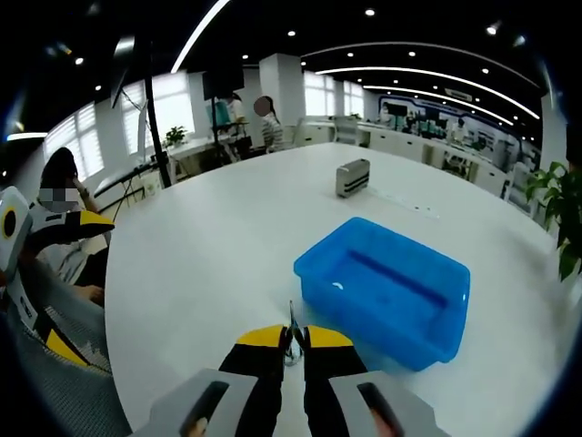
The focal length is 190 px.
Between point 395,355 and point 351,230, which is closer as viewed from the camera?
point 395,355

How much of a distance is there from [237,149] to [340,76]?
5467mm

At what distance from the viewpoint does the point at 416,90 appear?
148.64 inches

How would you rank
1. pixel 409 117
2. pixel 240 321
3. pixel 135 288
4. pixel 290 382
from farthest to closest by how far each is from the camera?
pixel 409 117
pixel 135 288
pixel 240 321
pixel 290 382

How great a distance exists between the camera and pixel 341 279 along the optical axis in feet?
0.72

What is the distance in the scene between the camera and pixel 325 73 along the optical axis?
4466 mm

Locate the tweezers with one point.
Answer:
(294, 325)

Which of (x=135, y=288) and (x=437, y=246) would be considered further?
(x=437, y=246)

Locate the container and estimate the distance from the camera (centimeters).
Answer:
[386,287], 20.3 centimeters

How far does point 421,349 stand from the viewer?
101 mm

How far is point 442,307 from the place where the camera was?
0.16 m

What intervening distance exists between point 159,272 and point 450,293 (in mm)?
395

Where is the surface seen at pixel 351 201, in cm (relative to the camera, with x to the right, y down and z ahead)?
(12.3, -6.6, 39.0)

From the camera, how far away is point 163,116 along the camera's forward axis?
2.90 meters

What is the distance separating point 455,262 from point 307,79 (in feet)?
20.31

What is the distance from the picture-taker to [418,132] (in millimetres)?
3960

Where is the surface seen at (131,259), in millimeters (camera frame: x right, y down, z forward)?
(-299, 48, 261)

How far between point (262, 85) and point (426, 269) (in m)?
4.59

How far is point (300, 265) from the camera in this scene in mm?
175
